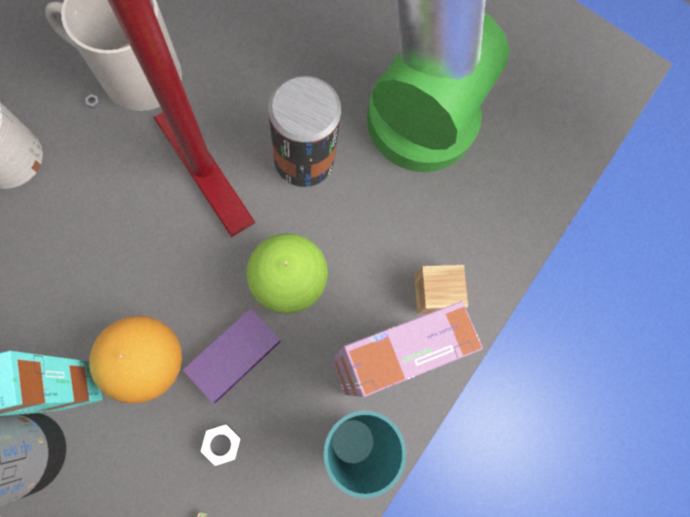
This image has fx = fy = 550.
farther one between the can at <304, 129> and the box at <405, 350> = the can
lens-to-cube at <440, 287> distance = 55.0 centimetres
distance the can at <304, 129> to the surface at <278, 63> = 19.0 centimetres
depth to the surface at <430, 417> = 56.2 centimetres
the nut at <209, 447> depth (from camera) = 52.3 centimetres
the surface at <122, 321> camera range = 50.4 centimetres
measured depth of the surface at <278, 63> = 64.1 centimetres
